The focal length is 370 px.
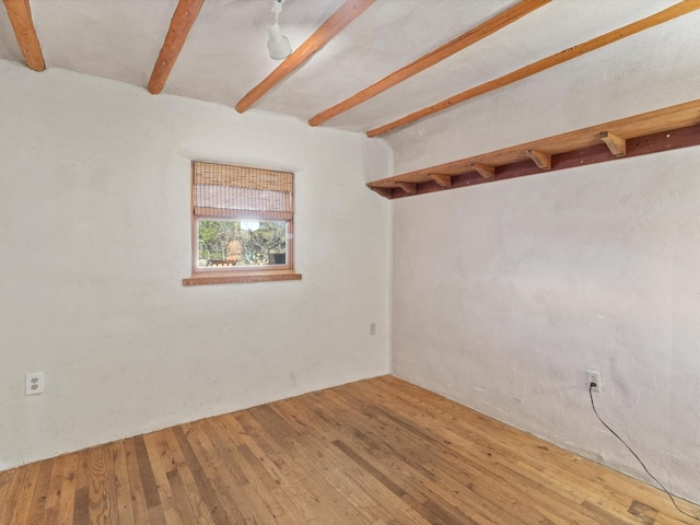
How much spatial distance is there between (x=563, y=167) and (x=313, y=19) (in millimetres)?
1759

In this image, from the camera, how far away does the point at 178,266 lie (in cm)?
273

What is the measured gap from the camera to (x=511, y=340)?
2725 millimetres

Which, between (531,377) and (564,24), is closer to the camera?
(564,24)

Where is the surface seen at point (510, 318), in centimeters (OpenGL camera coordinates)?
(118, -41, -273)

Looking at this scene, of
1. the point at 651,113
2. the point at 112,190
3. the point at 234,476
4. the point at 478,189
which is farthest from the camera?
the point at 478,189

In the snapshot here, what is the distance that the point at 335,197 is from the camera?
3480 millimetres

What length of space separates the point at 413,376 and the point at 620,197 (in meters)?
2.26

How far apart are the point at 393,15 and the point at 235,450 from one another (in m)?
2.64

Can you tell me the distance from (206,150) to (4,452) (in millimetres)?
2274

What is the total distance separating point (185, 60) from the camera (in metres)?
2.23

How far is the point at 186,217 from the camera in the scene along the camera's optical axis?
2760 mm

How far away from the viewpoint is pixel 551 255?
2.48 m

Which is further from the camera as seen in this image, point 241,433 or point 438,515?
point 241,433

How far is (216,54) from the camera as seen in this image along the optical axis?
84.6 inches

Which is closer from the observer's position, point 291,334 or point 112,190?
point 112,190

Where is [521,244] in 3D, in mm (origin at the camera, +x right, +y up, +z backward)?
(1222, 129, -2660)

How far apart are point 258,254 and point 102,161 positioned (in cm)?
129

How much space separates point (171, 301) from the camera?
107 inches

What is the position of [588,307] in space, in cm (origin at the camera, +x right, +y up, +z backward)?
(147, -28, -230)

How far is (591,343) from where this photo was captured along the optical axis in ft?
7.50

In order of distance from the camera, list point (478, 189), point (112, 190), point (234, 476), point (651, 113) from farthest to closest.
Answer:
point (478, 189), point (112, 190), point (234, 476), point (651, 113)

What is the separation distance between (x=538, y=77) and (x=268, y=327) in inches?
107
